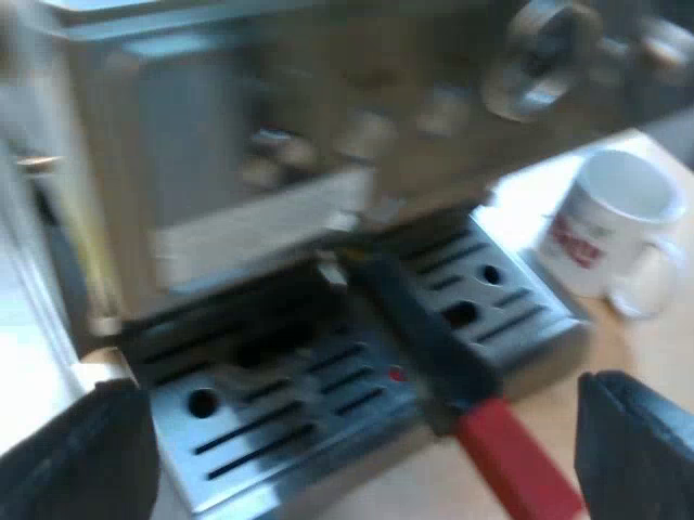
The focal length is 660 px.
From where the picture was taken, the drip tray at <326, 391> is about 383 mm away.
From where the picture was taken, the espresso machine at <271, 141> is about 171 mm away.
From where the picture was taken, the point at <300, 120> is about 171 mm away.
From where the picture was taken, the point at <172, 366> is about 375 mm away.
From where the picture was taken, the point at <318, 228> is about 210 mm away.
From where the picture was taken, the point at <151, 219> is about 168 mm away.
